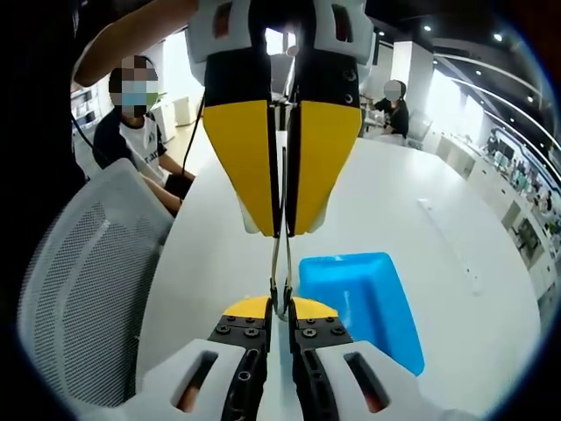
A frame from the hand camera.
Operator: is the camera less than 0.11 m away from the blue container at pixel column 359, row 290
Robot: No
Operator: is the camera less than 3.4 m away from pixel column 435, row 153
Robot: Yes
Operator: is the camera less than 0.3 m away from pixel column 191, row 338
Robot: Yes
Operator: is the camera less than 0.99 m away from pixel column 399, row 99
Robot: No
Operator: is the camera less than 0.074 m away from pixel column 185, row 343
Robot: No
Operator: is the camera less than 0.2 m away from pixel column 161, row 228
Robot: No
